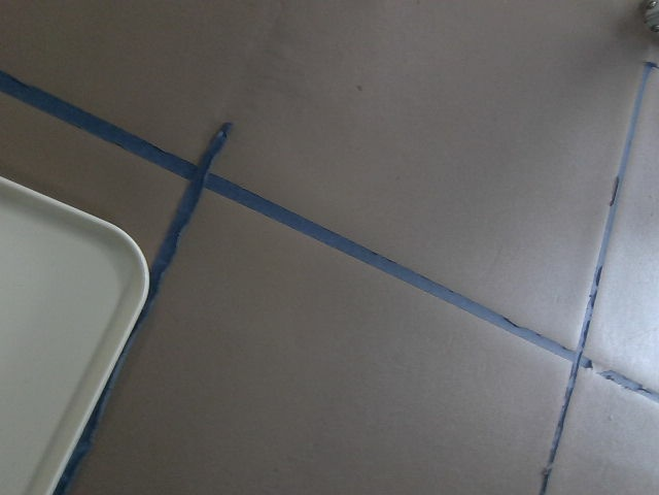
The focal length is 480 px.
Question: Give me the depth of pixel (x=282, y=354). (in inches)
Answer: approximately 12.5 in

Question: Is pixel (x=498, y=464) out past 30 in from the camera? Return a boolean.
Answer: false

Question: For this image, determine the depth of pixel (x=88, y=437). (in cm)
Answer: approximately 26.0 cm

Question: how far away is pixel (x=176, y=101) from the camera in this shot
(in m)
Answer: approximately 0.284 m

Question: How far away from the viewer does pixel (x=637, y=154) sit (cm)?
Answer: approximately 52.4 cm

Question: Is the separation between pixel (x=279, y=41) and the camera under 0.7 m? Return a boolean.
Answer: true

